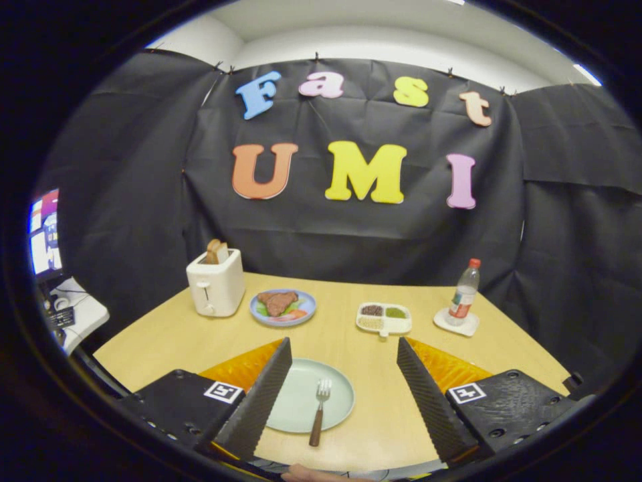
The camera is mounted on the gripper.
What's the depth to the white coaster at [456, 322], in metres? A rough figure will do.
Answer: Maybe 0.49 metres.
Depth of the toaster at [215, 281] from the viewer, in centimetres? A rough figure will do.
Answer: The camera is 49 centimetres from the toaster at [215, 281].
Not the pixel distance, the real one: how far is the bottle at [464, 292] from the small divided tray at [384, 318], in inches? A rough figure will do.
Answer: About 10 inches, straight-line.
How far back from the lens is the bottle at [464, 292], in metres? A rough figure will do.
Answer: Roughly 0.48 metres from the viewpoint.
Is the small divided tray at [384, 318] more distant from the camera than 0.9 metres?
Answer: Nope.
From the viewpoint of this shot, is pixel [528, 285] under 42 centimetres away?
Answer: Nope.
